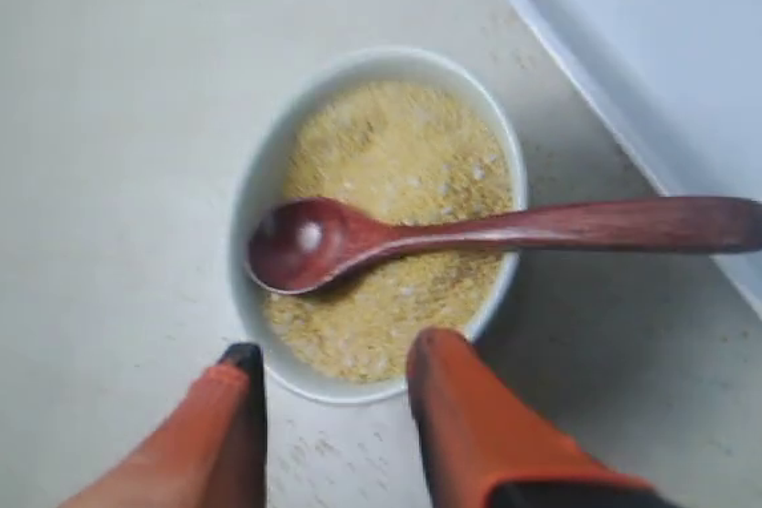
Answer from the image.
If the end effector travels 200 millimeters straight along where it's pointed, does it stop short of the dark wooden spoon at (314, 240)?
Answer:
no
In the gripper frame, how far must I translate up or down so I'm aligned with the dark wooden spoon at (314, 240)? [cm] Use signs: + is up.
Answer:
-2.3
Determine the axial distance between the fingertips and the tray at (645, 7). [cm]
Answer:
15.3
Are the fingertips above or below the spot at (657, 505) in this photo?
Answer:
above
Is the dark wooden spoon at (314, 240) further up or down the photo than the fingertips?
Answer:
up
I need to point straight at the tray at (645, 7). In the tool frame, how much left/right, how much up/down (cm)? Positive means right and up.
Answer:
11.5, 5.9
